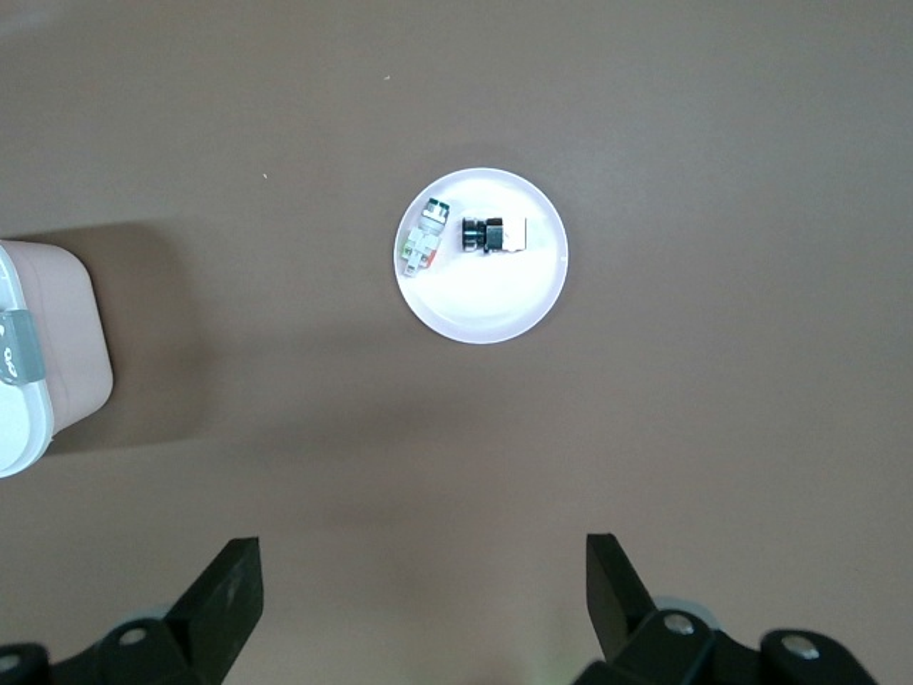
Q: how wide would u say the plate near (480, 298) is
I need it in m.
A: 0.185 m
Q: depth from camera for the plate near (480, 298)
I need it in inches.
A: 24.0 in
